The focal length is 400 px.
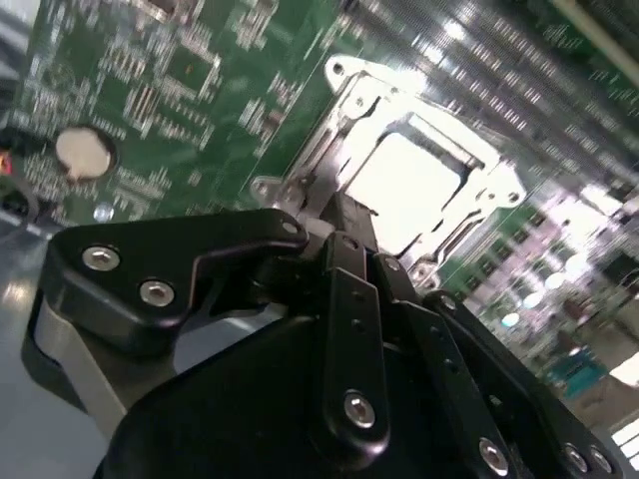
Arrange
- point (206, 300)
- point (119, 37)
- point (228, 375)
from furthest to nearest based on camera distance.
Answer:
1. point (119, 37)
2. point (206, 300)
3. point (228, 375)

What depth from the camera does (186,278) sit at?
7.7cm

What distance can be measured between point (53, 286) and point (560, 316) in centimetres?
23.0

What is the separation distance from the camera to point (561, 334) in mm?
215

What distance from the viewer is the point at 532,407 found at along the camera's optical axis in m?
0.087

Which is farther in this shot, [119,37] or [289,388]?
[119,37]

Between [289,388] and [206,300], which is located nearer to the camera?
[289,388]

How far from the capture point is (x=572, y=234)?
7.31 inches

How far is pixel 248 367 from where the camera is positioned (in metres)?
0.070

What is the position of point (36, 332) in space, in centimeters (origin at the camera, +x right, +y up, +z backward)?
(-5.4, -1.8, -7.5)

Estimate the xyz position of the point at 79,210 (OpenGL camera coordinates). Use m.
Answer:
(-0.105, 0.012, -0.172)

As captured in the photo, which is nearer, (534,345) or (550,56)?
(550,56)

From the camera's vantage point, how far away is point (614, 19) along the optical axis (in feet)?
0.448

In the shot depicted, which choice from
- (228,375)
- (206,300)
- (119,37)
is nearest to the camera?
(228,375)

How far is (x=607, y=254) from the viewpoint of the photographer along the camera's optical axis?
193mm

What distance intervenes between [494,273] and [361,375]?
0.141 m

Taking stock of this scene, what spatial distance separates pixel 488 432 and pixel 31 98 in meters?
0.183

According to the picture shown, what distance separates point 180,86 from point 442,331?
12.6 cm

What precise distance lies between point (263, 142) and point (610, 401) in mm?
223

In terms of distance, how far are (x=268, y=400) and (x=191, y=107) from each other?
0.123m

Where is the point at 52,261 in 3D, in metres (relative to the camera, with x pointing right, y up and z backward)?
(-0.046, -0.004, -0.067)

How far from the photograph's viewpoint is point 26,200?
0.162m

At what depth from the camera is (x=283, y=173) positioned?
166 mm
